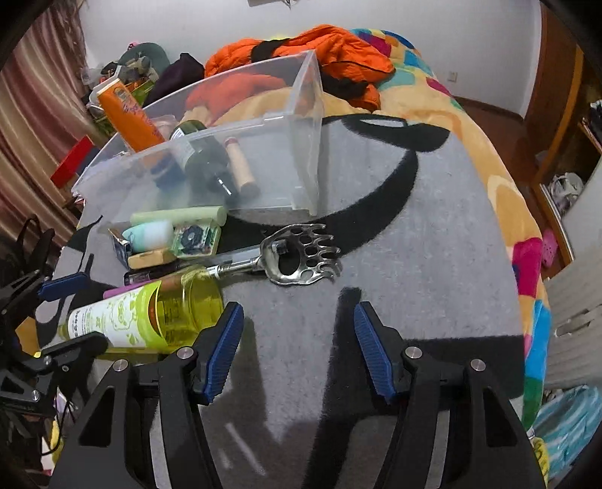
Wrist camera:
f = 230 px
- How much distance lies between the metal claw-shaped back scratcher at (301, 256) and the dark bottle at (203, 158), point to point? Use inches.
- Around 3.4 inches.
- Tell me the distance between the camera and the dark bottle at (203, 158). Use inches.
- 5.0 inches from the camera.
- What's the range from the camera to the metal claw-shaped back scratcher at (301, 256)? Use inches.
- Depth: 5.6 inches.
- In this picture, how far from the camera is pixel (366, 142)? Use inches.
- Around 6.9 inches.
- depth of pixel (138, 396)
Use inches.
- Approximately 2.2 inches.
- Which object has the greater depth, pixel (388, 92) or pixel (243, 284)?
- Pixel (388, 92) is further.
